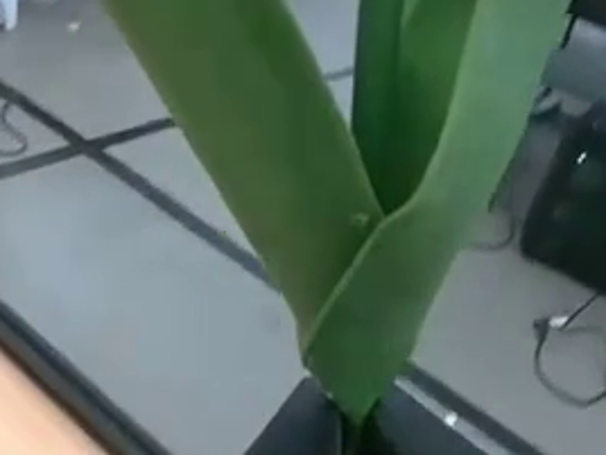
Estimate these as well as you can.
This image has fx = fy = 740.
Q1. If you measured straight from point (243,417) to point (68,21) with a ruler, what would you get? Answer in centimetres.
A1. Between point (243,417) and point (68,21), the distance is 218.9 cm.

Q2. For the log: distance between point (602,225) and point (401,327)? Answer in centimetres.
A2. Straight-line distance, point (602,225) to point (401,327): 242.3 cm.

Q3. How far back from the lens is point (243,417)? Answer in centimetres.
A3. The depth of point (243,417) is 161.5 cm.

